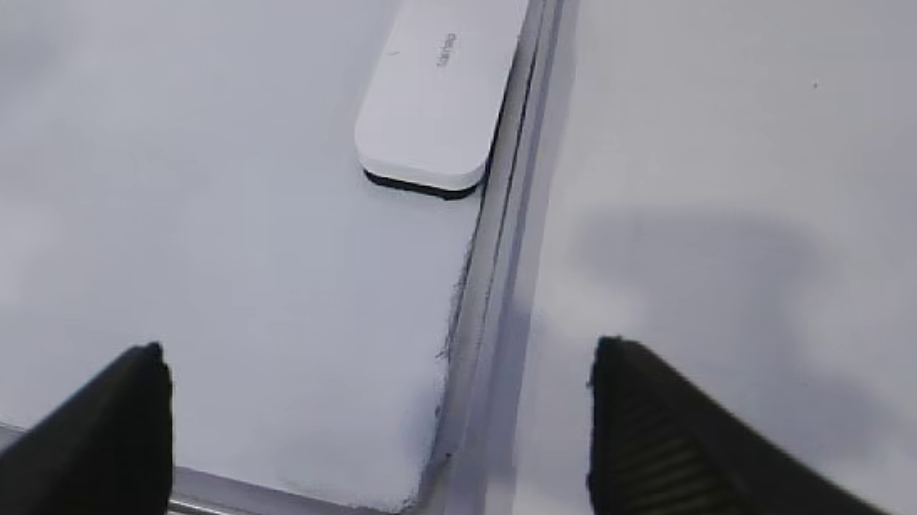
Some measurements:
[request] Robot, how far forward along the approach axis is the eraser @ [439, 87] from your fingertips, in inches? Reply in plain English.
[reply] The eraser @ [439, 87] lies ahead of the gripper tips, along the gripper axis, by 10.7 inches.
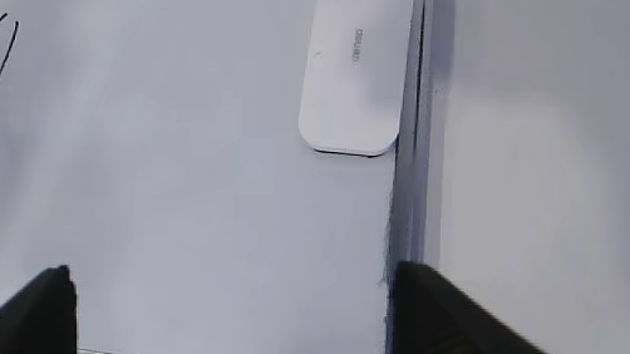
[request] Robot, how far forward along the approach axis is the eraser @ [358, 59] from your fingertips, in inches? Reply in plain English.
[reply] The eraser @ [358, 59] lies ahead of the gripper tips, along the gripper axis, by 11.0 inches.
